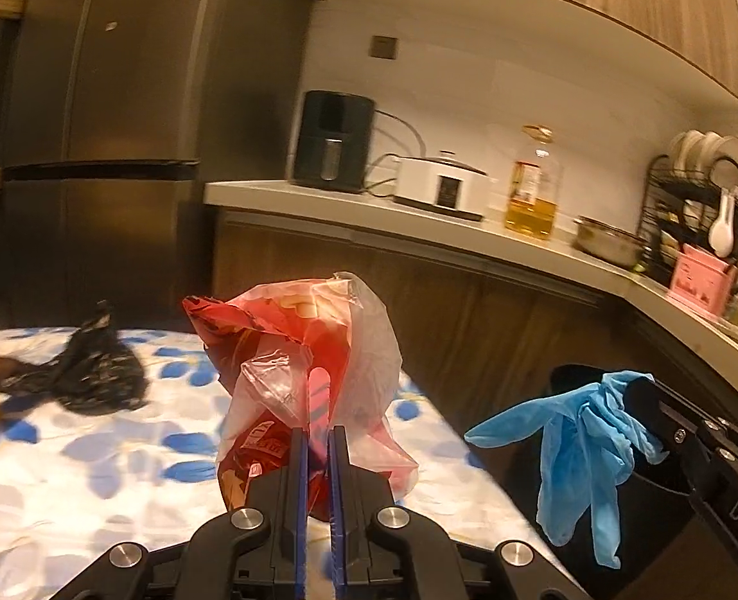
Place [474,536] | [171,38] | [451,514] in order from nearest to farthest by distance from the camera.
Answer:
[474,536]
[451,514]
[171,38]

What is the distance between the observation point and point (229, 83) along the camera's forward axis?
809 mm

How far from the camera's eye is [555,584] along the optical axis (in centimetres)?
5.3

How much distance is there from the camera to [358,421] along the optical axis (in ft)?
0.45

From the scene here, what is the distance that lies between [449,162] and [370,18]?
684mm

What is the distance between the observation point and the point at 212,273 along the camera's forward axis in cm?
93.0

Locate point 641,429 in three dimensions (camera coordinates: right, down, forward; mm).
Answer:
(121, 51, 136)

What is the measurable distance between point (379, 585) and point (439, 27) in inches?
60.25

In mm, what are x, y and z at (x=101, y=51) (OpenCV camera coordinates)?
(-585, -611, 631)

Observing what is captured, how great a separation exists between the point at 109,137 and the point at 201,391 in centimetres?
71.0

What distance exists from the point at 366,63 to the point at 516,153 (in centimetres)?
59.9

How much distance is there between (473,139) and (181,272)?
3.365 feet

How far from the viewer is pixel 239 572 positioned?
0.06 meters

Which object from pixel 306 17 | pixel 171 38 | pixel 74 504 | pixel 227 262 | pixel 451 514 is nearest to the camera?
pixel 74 504

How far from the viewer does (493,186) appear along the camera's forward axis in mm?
1296

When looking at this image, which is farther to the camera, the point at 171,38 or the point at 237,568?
the point at 171,38

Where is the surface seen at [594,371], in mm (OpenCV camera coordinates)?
(270, 76, 411)

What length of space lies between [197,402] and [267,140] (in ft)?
3.27

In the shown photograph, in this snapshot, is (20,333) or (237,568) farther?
(20,333)

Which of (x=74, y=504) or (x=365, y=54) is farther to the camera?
(x=365, y=54)

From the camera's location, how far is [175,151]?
2.296ft

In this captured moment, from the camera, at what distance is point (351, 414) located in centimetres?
13.4

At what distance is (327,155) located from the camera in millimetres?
1056
